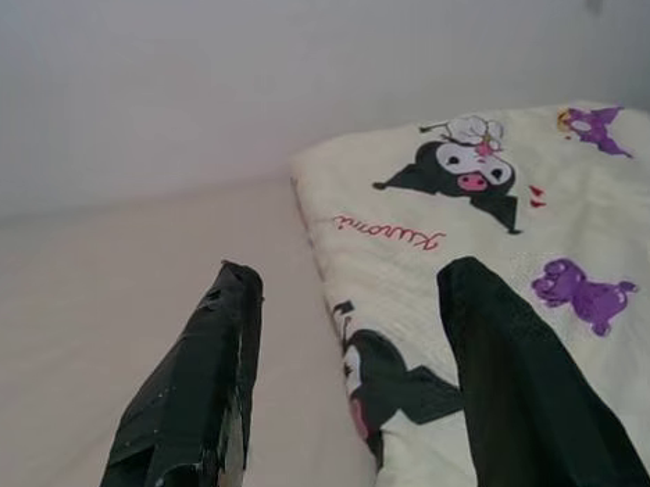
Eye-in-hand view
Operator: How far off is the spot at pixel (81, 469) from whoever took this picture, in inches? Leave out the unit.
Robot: 22.4
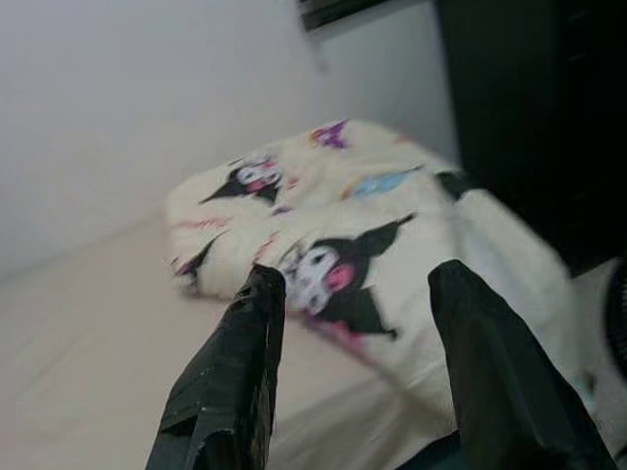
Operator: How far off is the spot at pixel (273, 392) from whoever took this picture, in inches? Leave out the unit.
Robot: 3.4
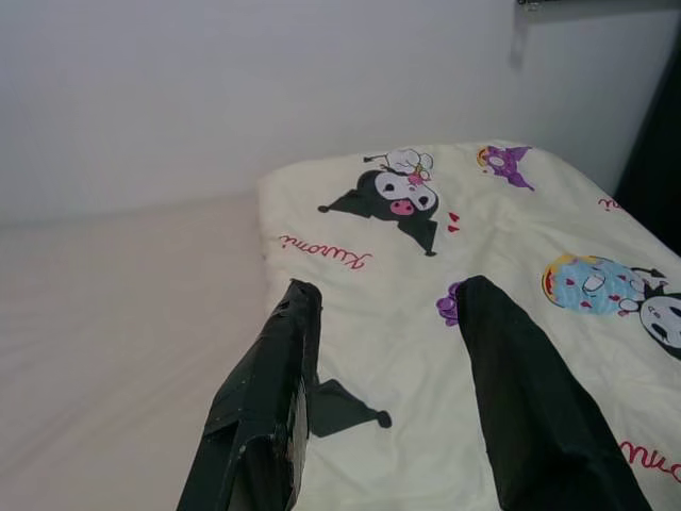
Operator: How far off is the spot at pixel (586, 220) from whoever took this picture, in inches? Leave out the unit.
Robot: 29.2
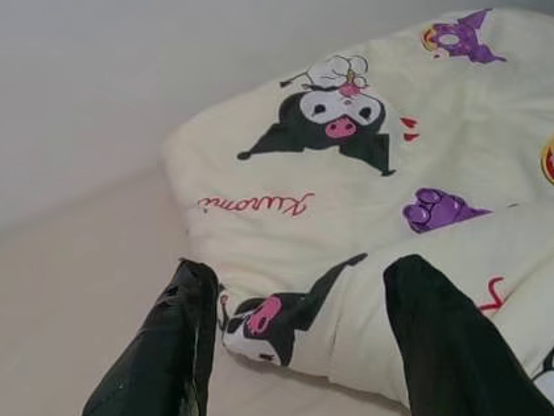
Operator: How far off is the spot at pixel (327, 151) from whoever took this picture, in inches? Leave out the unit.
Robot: 28.4
